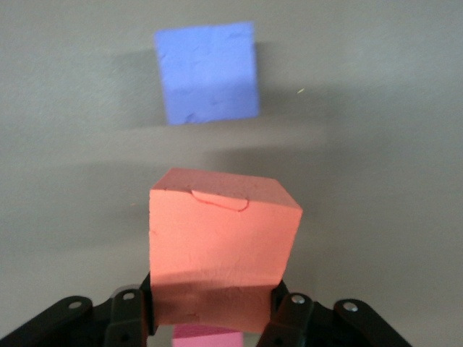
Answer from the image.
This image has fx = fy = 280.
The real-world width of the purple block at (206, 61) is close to 61 mm.
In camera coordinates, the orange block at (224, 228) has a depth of 116 mm.
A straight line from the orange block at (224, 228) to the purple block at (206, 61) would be 114 mm long.
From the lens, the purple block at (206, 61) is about 179 mm away.
